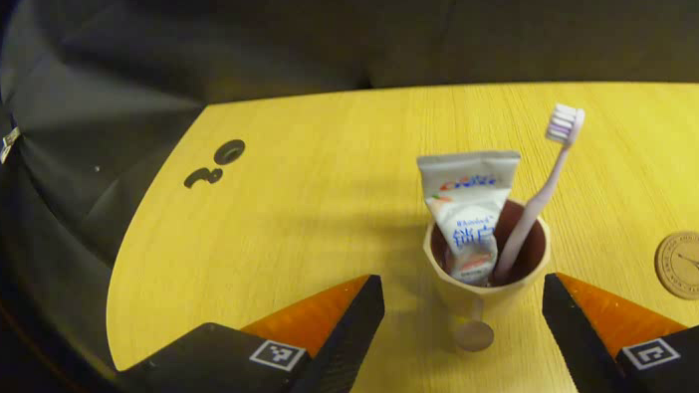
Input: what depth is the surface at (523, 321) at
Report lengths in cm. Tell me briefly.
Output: The camera is 21.3 cm from the surface at (523, 321).
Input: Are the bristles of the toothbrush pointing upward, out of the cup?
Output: Yes, they are.
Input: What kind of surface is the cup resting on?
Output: A yellow wooden tabletop.
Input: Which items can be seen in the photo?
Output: A cup, a toothbrush, a toothpaste tube, a round brown disc and gripper fingers.
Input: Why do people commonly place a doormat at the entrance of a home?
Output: A doormat allows people to wipe dirt and moisture from their shoes before entering.
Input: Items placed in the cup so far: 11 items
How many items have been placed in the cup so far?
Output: A total of 11 items have been placed in the cup so far.
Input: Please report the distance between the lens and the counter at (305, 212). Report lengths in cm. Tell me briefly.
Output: The counter at (305, 212) sits about 35.1 cm away.
